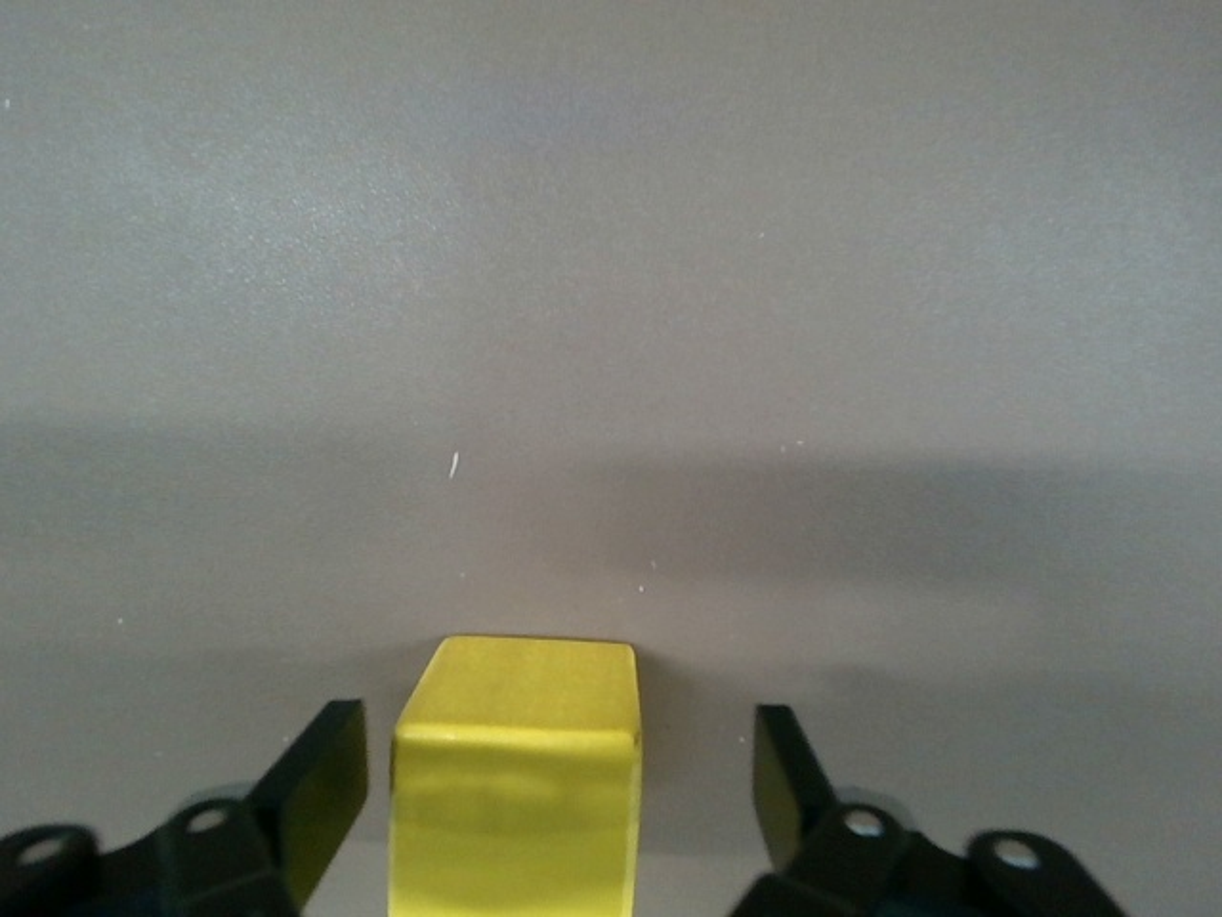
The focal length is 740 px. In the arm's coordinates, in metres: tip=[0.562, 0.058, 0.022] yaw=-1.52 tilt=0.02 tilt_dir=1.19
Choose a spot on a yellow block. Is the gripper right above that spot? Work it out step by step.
Yellow block: pixel (516, 772)
Where the gripper would land: (567, 730)
Offset right in the image ≈ -0.009 m
Offset up in the image ≈ 0.000 m
Image right, in the arm's axes = (cos(yaw), sin(yaw)) = (cos(-1.52), sin(-1.52)) = (0.051, -0.999)
Image up, in the arm's axes = (-sin(yaw), cos(yaw)) = (0.999, 0.051)
Move = offset right · image right + offset up · image up = -0.009 · (0.051, -0.999) + 0.000 · (0.999, 0.051) = (0.000, 0.009) m
Goal = tip + move = (0.562, 0.058) + (0.000, 0.009) = (0.562, 0.067) m
Length of the move = √(0.000² + 0.009²) = 0.009 m
Lined up (within 0.02 m)? 0.009 < 0.02, so yes
